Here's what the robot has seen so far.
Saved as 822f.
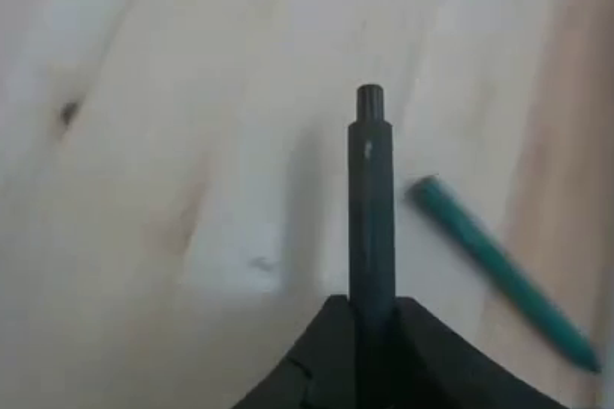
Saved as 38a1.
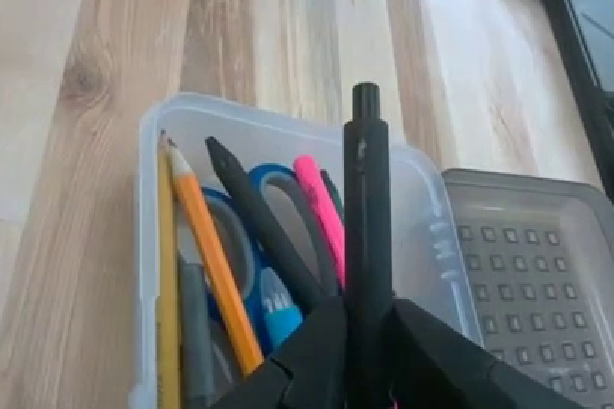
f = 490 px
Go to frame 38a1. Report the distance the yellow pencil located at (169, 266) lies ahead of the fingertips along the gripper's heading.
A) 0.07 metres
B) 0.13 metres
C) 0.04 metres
C
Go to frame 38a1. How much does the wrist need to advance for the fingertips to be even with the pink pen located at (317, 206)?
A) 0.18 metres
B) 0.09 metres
B
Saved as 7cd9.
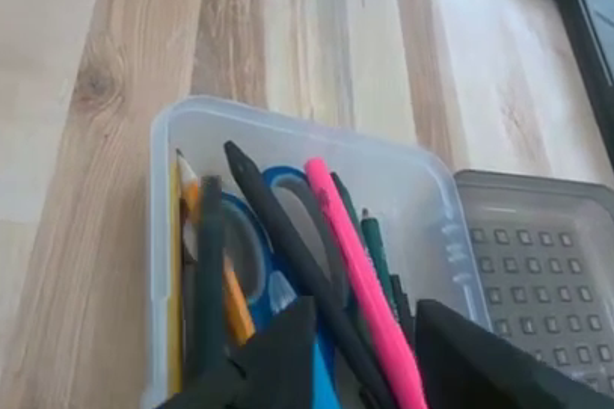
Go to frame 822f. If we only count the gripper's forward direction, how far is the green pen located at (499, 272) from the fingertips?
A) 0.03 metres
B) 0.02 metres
A
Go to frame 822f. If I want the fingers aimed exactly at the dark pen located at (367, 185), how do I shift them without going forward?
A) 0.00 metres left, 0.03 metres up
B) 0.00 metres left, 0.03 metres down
A
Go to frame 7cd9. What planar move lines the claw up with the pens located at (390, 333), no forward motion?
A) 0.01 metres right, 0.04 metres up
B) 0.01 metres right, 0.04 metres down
B
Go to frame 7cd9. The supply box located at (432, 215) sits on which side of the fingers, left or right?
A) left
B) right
B
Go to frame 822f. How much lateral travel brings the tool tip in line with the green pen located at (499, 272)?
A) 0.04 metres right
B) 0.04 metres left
A
